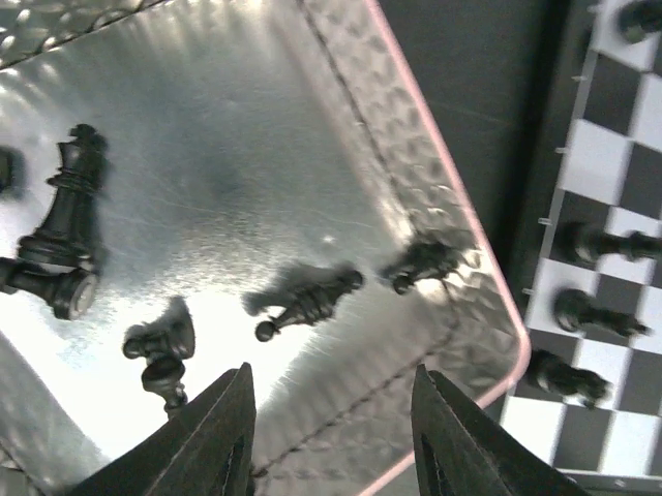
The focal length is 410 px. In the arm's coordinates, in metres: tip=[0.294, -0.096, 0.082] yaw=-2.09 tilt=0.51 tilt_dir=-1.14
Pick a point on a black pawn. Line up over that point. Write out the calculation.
Black pawn: pixel (313, 305)
Spot straight below the gripper: (288, 334)
Gap right in the image: about 0.009 m
Gap up in the image: about 0.011 m
Image right, in the arm's axes = (cos(yaw), sin(yaw)) = (cos(-2.09), sin(-2.09)) = (-0.496, -0.868)
Image up, in the arm's axes = (-sin(yaw), cos(yaw)) = (0.868, -0.496)
Move = gap right * image right + gap up * image up = 0.009 * (-0.496, -0.868) + 0.011 * (0.868, -0.496) = (0.005, -0.013) m
New position = tip + move = (0.294, -0.096) + (0.005, -0.013) = (0.299, -0.109) m
Distance to move = sqrt(0.005^2 + (-0.013)^2) = 0.014 m
Lined up already (within 0.02 m)? 0.014 < 0.02, so yes
